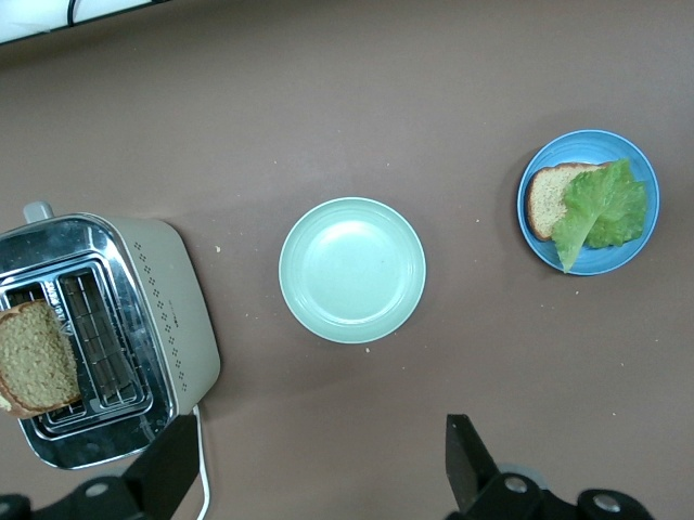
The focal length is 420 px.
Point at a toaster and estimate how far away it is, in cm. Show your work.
Position in the image: (116, 278)
Edges: (90, 214), (130, 454)
Apparent span = sqrt((130 - 90)**2 + (454 - 214)**2) = 243 px
Actual span ~ 24.4 cm
Depth = focal length * actual span / apparent span = 420 * 24.4 / 243 = 42.2 cm
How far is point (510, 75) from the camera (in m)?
0.582
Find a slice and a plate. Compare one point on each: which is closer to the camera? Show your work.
Slice: at (37, 358), depth ~ 39.9 cm
Plate: at (352, 265), depth ~ 58.7 cm
Depths: 39.9 < 58.7
Closer to the camera: slice
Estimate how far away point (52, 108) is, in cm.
57.2
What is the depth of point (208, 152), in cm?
58.0
